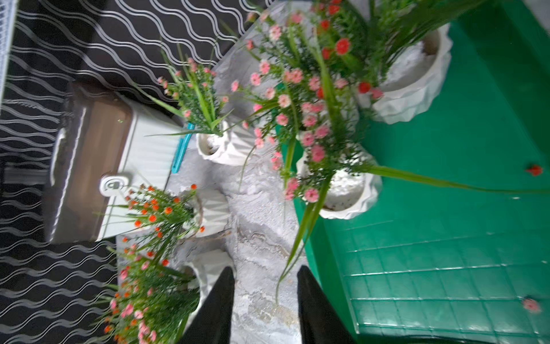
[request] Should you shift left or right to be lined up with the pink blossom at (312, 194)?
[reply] Right
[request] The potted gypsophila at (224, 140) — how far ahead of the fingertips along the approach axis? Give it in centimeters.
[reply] 24.9 cm
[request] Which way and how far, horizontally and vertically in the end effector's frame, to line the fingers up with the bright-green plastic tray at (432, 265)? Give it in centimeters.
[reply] Right by 18.6 cm, down by 10.1 cm
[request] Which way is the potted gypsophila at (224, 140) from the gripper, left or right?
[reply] Left
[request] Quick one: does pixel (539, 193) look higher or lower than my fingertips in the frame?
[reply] Higher
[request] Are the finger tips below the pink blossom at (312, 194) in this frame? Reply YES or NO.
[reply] YES
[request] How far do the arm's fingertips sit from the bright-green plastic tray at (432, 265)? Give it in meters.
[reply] 0.229 m
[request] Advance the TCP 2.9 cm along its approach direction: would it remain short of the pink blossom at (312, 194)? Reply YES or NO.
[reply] YES
